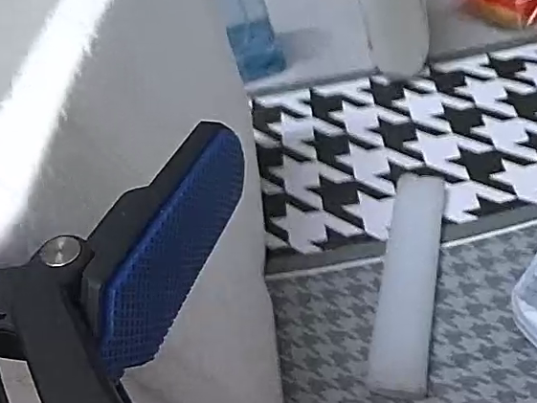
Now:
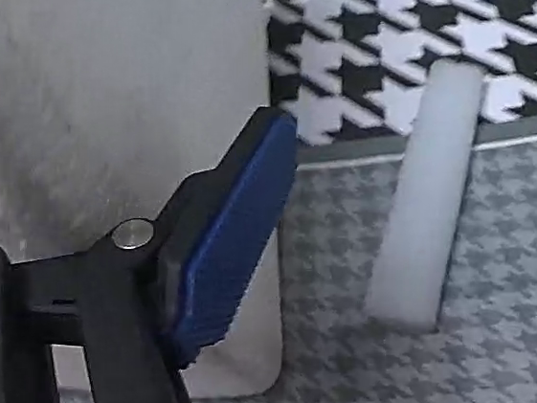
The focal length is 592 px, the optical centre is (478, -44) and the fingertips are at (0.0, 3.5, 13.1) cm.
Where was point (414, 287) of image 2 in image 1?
[405, 362]
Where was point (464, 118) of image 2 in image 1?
[431, 221]
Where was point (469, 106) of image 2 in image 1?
[434, 211]
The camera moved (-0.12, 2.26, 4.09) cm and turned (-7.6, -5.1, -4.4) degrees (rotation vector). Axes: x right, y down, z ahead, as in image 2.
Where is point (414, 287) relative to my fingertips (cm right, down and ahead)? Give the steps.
Same point in image 1: (405, 362)
Lens distortion: too large to triangulate
Estimated depth ≈ 15.9 cm
Right of the camera ≈ -1.9 cm
Down from the camera ≈ 10.1 cm
From the fingertips = (right, down, depth) - fingertips = (-1.9, 10.1, 15.9) - (0.0, 3.5, 13.1) = (-1.9, 6.6, 2.8) cm
Between the fingers? no
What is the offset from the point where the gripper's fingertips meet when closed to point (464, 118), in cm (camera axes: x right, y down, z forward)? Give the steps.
Same point in image 1: (431, 221)
Lens distortion: too large to triangulate
Estimated depth ≈ 21.4 cm
Right of the camera = (x - centre x) * depth / focal length = (464 - 478) * 21.4 / 592 = -0.5 cm
Down from the camera = (y - centre y) * depth / focal length = (118 - (-44)) * 21.4 / 592 = 5.9 cm
From the fingertips = (right, down, depth) - fingertips = (-0.5, 5.9, 21.4) - (0.0, 3.5, 13.1) = (-0.5, 2.4, 8.3) cm
Between the fingers? no
